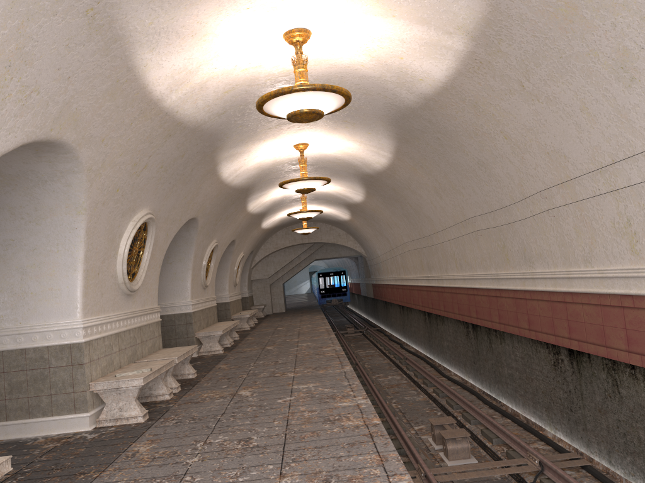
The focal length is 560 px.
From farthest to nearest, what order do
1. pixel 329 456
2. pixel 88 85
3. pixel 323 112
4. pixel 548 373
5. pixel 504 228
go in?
1. pixel 504 228
2. pixel 548 373
3. pixel 323 112
4. pixel 88 85
5. pixel 329 456

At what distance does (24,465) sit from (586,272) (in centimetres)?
588

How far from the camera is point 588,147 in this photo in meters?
5.25

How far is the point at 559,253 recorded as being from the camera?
6589mm

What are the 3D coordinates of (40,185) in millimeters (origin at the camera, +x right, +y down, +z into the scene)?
(-2885, -577, 5717)

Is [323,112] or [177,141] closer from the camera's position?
[323,112]

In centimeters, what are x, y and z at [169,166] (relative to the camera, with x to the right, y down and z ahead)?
(-214, -105, 784)

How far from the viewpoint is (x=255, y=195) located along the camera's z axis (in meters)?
14.2

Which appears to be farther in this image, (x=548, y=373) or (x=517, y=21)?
(x=548, y=373)

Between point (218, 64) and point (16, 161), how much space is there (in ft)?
7.46

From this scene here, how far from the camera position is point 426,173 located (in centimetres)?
989

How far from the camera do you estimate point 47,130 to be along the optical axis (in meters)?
4.65

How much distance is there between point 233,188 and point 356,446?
26.6 ft

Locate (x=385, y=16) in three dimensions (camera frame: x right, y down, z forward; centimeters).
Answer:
(62, -220, 544)

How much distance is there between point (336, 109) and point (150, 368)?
3959 millimetres

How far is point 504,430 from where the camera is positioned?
24.0ft

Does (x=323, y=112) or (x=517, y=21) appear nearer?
(x=517, y=21)

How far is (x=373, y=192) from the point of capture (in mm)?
14059

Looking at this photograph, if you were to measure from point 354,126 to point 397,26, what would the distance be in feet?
12.2

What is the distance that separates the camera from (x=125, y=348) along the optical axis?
301 inches

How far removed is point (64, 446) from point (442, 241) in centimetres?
820

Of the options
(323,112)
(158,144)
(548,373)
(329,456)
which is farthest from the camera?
(548,373)

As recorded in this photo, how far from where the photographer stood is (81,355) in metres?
6.25
